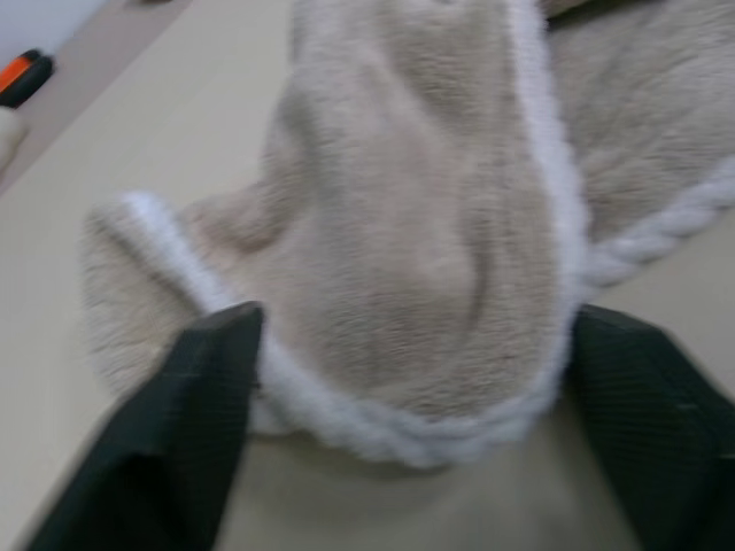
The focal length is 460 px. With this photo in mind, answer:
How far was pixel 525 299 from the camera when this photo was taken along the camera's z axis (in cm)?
8.4

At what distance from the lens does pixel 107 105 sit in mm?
289

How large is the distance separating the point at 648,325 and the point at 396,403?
1.77 inches

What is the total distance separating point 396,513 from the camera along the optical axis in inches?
3.29

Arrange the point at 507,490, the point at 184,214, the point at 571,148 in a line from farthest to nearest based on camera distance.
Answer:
the point at 184,214, the point at 571,148, the point at 507,490

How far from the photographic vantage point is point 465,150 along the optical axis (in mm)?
104

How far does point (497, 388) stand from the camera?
0.267ft

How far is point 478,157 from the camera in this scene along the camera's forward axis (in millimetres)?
102

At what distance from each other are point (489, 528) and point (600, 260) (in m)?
0.06

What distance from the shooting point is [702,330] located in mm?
82

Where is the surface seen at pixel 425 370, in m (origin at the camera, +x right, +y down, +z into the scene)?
(0.011, 0.018, 0.086)

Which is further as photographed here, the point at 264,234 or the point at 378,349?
the point at 264,234

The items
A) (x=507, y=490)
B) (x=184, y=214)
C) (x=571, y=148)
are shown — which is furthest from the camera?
(x=184, y=214)

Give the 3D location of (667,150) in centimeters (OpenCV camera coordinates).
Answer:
(6.4, -2.7, 9.5)

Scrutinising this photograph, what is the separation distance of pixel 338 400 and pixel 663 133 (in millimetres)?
89

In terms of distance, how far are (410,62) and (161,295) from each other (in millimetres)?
86

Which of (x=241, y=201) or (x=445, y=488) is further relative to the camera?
(x=241, y=201)

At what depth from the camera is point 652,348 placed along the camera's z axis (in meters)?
0.07

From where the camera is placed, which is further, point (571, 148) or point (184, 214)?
point (184, 214)

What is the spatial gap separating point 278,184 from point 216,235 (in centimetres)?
2.3

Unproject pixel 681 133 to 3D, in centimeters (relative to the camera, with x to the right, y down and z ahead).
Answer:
(6.7, -3.1, 9.5)

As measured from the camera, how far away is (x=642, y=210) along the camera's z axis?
0.09m

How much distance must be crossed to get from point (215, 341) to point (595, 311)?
6.8 centimetres
